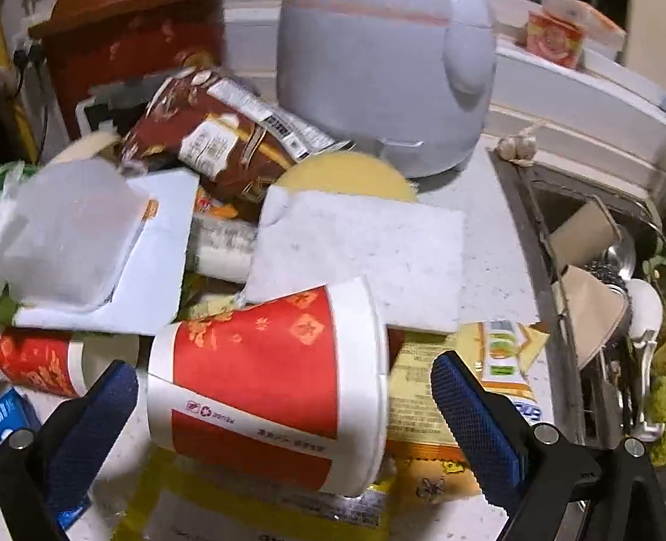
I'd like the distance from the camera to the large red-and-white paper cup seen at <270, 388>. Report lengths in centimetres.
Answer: 11.5 cm
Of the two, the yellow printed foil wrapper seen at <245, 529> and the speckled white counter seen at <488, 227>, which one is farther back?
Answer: the speckled white counter
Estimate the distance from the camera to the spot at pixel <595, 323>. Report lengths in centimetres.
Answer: 29.4 cm
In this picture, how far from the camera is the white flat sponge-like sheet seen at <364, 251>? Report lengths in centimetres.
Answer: 16.6 cm
